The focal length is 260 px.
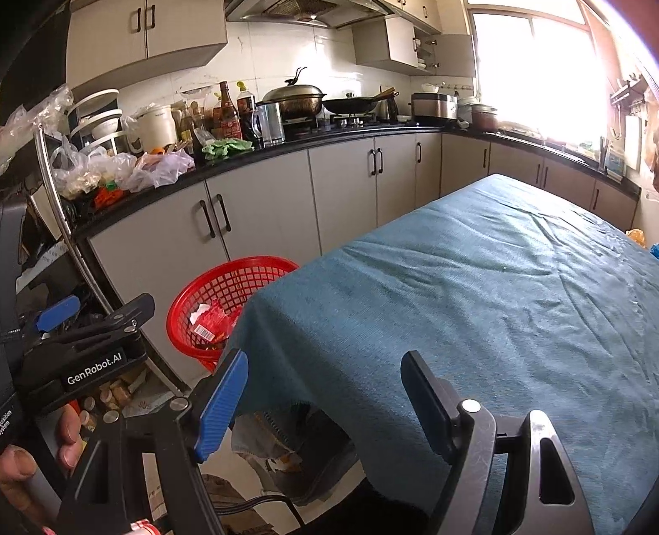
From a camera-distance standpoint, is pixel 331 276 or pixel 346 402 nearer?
pixel 346 402

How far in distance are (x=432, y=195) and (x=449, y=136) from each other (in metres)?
0.45

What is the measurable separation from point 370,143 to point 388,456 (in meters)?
1.18

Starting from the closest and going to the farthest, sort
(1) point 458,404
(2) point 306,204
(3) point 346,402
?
(1) point 458,404 → (3) point 346,402 → (2) point 306,204

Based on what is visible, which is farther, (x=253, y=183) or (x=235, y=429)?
(x=253, y=183)

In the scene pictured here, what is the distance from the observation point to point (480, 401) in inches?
4.61

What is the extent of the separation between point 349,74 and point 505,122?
1.29 meters

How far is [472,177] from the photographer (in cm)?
145.4

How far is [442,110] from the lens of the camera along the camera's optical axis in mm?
1374

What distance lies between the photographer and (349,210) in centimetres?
114.6

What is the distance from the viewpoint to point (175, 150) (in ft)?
1.96

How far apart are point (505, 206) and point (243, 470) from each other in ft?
3.28

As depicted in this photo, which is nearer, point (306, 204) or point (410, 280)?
point (410, 280)

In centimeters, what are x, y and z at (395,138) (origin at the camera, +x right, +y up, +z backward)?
(34.4, 67.3, -117.8)

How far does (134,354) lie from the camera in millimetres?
101

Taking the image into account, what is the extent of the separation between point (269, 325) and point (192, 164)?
0.66 metres

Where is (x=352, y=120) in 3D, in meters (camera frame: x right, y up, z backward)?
(0.116, 0.733, -1.117)

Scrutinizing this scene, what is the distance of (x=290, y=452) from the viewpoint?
0.814ft

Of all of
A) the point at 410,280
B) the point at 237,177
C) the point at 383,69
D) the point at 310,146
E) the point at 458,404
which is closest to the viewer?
the point at 458,404

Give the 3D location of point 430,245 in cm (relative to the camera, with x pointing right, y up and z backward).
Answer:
(11.1, 2.6, -26.4)

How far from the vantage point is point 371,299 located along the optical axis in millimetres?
206

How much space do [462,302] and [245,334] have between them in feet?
0.63

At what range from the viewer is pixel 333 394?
0.15 m
